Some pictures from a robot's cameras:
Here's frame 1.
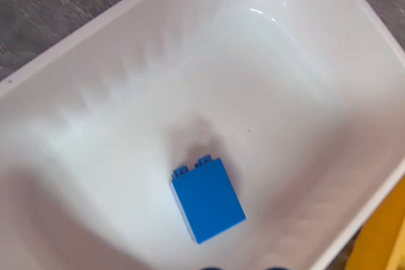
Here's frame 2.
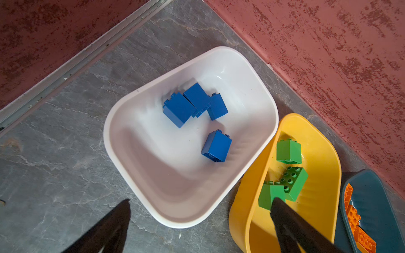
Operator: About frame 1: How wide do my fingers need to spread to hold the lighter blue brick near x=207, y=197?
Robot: 0.033 metres
